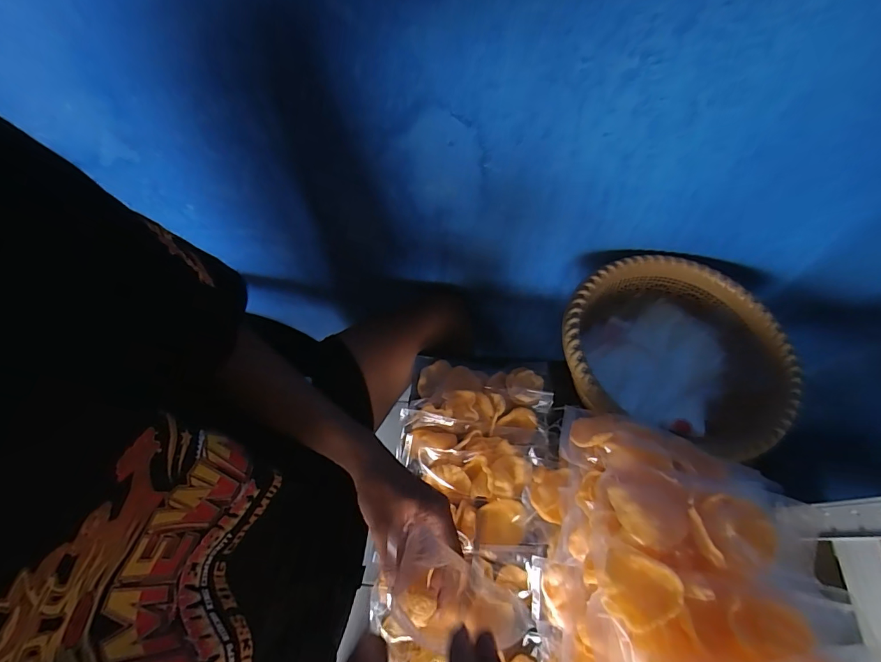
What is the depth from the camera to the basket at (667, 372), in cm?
54.3
